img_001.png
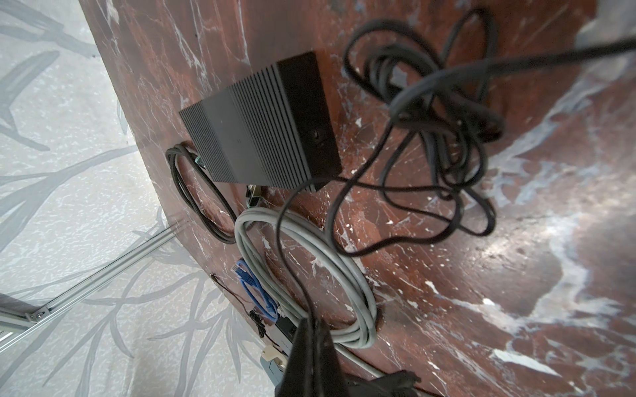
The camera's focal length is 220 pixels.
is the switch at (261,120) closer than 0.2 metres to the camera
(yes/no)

yes

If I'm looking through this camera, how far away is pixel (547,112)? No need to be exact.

approx. 0.08 metres

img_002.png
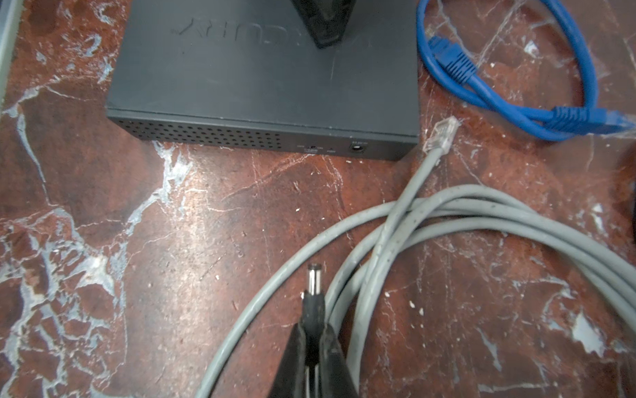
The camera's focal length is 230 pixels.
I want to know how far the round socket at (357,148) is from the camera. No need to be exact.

approx. 0.13 metres

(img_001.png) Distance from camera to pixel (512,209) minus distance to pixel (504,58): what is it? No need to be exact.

approx. 0.02 metres

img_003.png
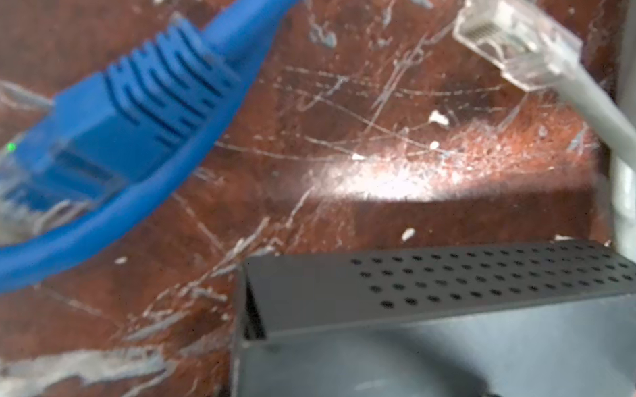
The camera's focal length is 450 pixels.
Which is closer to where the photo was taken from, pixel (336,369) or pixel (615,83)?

pixel (336,369)

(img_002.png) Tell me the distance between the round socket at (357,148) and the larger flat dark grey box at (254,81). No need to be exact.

approx. 0.06 metres

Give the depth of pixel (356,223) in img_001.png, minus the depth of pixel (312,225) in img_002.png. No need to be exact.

0.03 metres

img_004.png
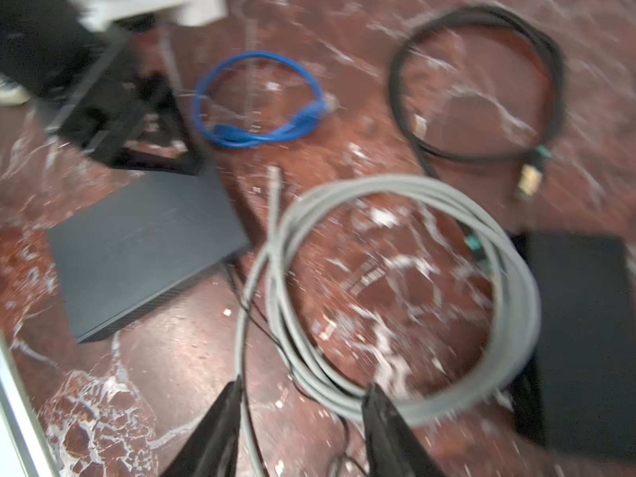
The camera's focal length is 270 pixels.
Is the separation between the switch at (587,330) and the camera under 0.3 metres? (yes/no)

yes

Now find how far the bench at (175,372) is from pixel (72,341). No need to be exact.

approx. 0.10 metres

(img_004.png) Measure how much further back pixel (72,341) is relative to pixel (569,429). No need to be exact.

approx. 0.04 metres

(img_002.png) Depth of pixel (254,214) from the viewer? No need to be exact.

approx. 0.13 metres

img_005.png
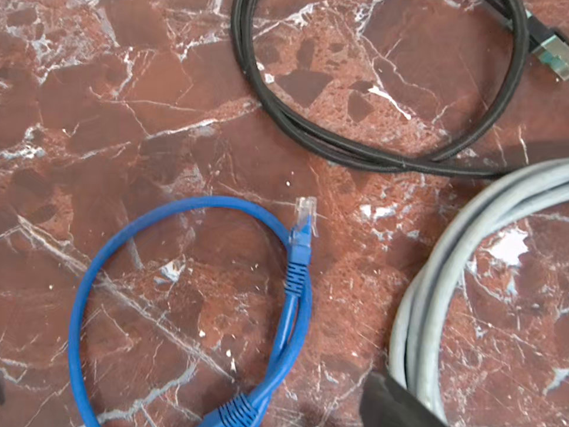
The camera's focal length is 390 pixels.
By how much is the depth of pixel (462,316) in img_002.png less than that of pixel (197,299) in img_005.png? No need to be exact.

0.08 metres

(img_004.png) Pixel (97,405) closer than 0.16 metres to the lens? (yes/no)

no

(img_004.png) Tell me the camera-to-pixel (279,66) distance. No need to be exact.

approx. 0.29 metres

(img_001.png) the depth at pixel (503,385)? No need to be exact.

approx. 0.15 metres

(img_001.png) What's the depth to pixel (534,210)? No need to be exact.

approx. 0.09 metres

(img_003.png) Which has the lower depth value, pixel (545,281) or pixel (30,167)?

pixel (30,167)

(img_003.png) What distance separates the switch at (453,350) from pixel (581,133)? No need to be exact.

approx. 0.07 metres

